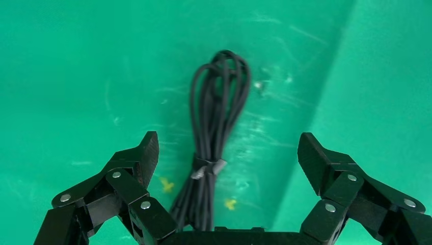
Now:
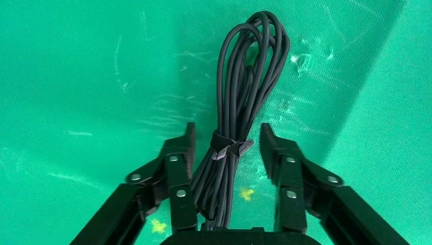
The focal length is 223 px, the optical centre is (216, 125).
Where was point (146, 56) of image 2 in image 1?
[132, 93]
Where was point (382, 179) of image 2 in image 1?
hidden
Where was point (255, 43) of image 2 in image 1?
[220, 77]
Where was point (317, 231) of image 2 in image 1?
hidden
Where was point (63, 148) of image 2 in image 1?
[68, 177]
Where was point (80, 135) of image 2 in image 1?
[81, 164]
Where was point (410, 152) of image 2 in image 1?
[368, 155]
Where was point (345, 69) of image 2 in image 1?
[303, 90]
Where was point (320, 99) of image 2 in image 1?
[284, 116]
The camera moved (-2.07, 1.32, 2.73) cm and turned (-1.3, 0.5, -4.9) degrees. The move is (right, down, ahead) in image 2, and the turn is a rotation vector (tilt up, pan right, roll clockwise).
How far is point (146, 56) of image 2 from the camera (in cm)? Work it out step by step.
Match in image 1: (132, 93)
Lens distortion: small
With the camera's turn undone = (132, 93) rotated by (1.3, -0.5, 4.9) degrees = (133, 81)
Shift in y = 81 - 56 = 25 px
Pixels from centre = 81 - 125 = -44 px
Depth = (focal length * move down - pixels from centre * move ahead) / shift = (223 * 1.32 - (-44) * 2.73) / 25 = (294.36 - (-120.12)) / 25 = 414.48 / 25 = 16.6 cm
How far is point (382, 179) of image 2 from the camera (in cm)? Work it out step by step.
Match in image 1: hidden, so can't triangulate
Estimated depth: about 18.3 cm
